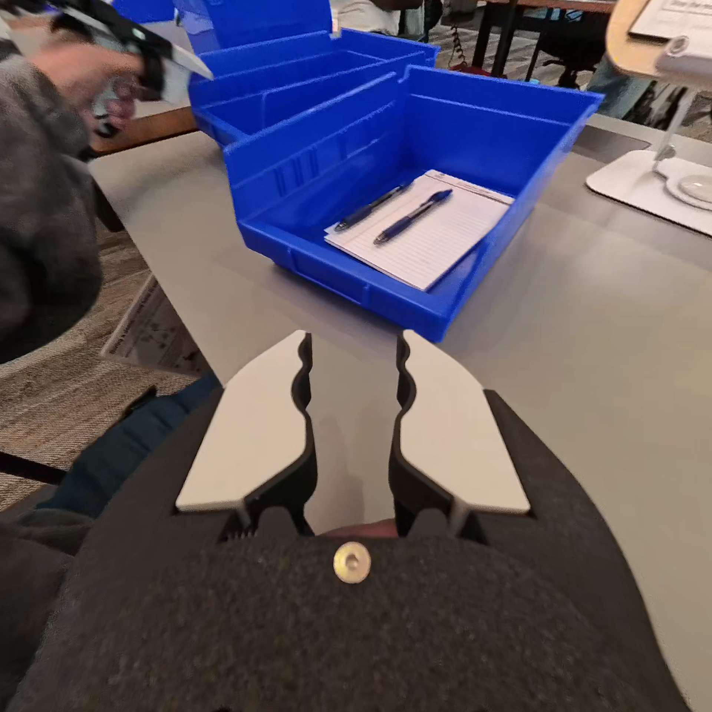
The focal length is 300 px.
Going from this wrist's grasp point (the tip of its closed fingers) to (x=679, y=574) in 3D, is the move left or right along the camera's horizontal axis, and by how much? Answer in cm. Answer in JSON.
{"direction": "right", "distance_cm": 16.8}

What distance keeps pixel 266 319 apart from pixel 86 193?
10.62 inches

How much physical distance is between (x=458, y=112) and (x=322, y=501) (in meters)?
0.433

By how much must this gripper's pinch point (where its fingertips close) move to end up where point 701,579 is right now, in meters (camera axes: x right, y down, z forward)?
(0.178, 0.124, 0.010)

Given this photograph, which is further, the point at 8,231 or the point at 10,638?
the point at 8,231

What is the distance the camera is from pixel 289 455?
0.071 m

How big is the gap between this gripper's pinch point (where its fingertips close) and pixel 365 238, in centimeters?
21.3

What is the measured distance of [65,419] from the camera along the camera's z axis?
3.226 feet

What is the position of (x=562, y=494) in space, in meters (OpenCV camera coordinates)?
(0.044, 0.030, 0.064)

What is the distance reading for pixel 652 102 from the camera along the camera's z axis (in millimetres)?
1682

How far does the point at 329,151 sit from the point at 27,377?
143.1 centimetres

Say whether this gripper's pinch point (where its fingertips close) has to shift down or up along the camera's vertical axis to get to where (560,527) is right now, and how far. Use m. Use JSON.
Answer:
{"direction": "down", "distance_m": 0.043}

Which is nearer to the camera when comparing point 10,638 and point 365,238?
point 10,638

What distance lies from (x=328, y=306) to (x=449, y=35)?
552.3 centimetres

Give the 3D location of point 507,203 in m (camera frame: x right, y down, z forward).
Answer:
(0.182, -0.183, 0.358)

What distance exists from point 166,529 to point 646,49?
498 millimetres

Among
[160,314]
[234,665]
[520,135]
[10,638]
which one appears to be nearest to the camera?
[234,665]

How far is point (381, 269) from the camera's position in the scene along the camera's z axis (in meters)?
0.293

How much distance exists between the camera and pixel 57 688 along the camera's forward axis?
0.131 feet

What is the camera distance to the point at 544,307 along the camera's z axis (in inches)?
10.45

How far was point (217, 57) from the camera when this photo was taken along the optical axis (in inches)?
16.46

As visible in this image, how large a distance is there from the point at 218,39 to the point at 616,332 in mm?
877

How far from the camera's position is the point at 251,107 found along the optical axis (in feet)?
1.566

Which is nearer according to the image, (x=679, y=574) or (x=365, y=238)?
(x=679, y=574)

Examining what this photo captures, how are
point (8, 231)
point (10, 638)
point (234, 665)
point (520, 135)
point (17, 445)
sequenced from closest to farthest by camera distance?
1. point (234, 665)
2. point (10, 638)
3. point (8, 231)
4. point (520, 135)
5. point (17, 445)

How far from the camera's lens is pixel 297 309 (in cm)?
27.1

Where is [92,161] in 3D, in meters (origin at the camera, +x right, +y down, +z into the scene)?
(-0.401, -0.296, 0.455)
